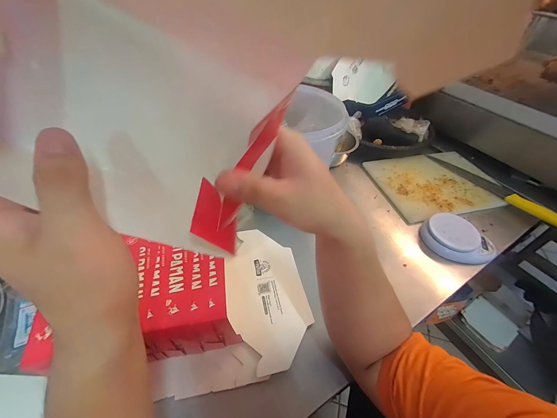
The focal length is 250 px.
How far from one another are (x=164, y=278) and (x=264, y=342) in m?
0.189

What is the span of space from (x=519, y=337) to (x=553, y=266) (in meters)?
0.604

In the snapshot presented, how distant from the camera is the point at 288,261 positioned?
52.5 cm

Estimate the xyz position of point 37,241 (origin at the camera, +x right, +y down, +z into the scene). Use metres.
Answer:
(-0.126, 0.017, 0.132)

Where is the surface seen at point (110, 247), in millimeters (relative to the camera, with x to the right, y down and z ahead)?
(-99, 23, 149)

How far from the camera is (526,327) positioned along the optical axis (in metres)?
1.024

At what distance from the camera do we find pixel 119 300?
160 mm

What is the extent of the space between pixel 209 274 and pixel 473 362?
127.8 centimetres

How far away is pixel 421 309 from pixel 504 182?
63.4 cm

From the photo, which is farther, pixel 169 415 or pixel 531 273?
pixel 531 273

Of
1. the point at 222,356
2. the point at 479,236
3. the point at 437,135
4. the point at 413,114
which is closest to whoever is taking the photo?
the point at 222,356

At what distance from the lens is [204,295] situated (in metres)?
0.350

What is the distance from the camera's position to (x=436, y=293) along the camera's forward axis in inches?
41.43

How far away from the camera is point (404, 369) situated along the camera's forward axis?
0.295 meters

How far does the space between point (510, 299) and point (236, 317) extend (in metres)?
1.268

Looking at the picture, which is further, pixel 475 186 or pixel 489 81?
pixel 489 81

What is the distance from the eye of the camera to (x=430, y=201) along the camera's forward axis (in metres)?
0.656

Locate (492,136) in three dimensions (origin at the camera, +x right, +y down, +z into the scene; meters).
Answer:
(0.734, -0.247, 0.869)

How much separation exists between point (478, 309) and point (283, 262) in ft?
3.386

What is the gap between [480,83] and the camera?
1.037m

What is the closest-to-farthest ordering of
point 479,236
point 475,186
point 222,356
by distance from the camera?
1. point 222,356
2. point 479,236
3. point 475,186

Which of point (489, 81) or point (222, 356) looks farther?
point (489, 81)

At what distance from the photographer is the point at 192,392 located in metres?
0.366
